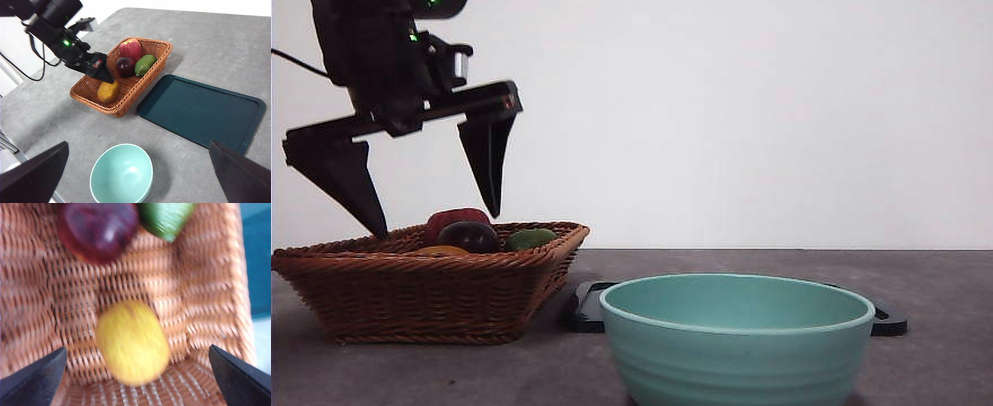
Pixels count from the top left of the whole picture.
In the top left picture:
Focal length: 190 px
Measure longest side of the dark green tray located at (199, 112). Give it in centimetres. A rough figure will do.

approx. 27 cm

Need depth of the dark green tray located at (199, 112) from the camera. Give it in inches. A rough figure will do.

approx. 18 in

